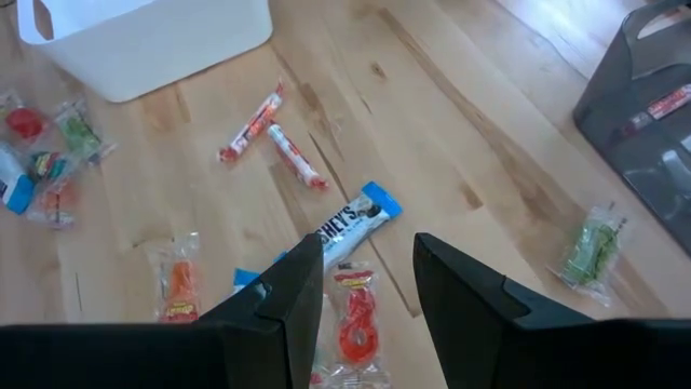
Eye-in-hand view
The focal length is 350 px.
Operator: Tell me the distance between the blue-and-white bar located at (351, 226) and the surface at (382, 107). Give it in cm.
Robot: Somewhere around 11.5cm.
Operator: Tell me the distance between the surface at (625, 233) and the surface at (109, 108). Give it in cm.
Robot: Somewhere around 43.7cm.
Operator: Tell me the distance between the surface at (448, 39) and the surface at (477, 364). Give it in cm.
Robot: Somewhere around 32.2cm.
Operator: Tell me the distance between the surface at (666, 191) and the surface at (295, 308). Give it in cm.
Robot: Somewhere around 27.2cm.
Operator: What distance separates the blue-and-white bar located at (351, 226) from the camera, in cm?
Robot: The camera is 24.9cm from the blue-and-white bar located at (351, 226).
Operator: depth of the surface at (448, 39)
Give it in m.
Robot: The surface at (448, 39) sits about 0.329m away.
